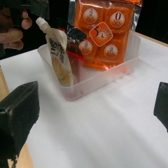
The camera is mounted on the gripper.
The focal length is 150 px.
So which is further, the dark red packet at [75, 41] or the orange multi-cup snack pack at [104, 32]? The orange multi-cup snack pack
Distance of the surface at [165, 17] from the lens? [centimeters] 143.4 cm
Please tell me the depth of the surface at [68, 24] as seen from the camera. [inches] 12.3 in
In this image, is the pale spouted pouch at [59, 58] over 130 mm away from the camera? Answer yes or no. Yes
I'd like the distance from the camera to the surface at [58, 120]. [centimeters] 31.6 cm
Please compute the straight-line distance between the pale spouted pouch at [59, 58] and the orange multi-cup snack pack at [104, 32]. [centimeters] 15.5 cm
